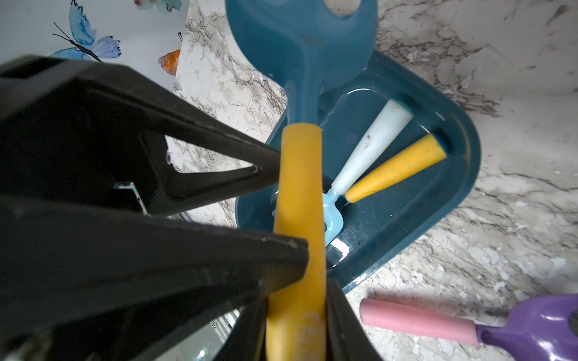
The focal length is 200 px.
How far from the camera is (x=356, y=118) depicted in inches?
9.16

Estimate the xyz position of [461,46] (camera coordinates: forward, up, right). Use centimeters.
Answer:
(18.2, 11.2, 15.4)

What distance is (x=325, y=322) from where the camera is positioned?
0.237 feet

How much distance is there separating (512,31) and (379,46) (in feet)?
0.338

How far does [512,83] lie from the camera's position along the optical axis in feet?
0.543

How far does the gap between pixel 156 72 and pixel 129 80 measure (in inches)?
22.03

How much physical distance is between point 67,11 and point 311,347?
0.613 metres

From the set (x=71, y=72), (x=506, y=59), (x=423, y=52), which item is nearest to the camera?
(x=71, y=72)

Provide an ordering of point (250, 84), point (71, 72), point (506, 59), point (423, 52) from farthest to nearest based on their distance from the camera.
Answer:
point (250, 84) > point (423, 52) > point (506, 59) > point (71, 72)

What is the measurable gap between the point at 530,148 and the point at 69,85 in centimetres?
28.0

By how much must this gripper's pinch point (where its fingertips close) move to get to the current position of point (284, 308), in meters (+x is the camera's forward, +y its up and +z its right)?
(-0.024, 0.009, -0.007)

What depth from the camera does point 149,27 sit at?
0.456 meters

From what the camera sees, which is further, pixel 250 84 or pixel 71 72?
pixel 250 84

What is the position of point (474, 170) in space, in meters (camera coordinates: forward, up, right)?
(0.135, 0.005, 0.123)

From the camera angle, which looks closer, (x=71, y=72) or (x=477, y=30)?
(x=71, y=72)

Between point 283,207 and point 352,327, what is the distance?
1.75 inches

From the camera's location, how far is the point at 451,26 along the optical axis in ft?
0.608

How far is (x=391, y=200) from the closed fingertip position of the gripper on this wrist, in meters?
0.166

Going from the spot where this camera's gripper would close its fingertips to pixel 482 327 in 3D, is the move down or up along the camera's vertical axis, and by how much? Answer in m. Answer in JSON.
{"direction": "down", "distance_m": 0.066}

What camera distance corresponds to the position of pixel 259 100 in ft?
1.058

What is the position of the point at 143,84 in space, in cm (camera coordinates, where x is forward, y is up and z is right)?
(7.2, 3.1, -5.2)

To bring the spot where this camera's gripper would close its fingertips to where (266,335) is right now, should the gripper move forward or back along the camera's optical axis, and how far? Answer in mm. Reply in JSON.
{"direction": "back", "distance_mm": 22}

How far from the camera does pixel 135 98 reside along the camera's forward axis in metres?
0.067

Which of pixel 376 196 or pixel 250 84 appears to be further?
pixel 250 84

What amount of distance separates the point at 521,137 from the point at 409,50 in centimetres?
12.0

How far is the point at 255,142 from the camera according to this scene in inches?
3.44

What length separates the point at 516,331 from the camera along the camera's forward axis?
0.511ft
